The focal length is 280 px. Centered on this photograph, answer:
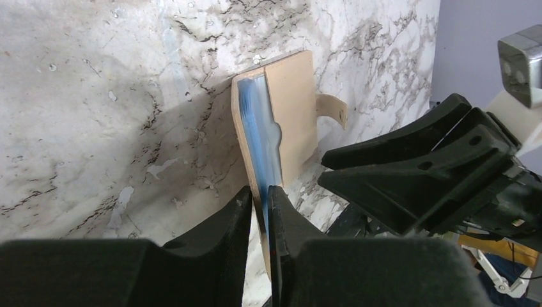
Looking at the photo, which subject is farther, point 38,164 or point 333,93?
point 333,93

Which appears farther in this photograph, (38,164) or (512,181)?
(512,181)

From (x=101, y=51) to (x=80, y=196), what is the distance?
66 millimetres

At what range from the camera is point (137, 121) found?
0.454 ft

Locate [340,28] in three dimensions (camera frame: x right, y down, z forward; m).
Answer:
(0.065, -0.125, 0.269)

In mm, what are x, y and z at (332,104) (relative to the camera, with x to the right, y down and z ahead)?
(53, -47, 247)

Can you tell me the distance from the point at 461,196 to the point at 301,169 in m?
0.127

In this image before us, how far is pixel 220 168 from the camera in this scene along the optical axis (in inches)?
7.36

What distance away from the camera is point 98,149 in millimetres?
127

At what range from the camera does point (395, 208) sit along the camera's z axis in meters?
0.222

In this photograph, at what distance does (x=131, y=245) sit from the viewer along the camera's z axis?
0.033 m

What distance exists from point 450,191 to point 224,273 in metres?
0.186

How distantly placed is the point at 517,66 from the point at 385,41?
0.198m

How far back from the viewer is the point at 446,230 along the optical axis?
21.2 centimetres

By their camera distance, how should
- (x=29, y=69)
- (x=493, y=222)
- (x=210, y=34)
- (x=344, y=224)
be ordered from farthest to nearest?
(x=344, y=224) → (x=493, y=222) → (x=210, y=34) → (x=29, y=69)

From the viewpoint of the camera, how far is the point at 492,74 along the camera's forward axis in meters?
0.561

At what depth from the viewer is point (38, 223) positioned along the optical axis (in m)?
0.115
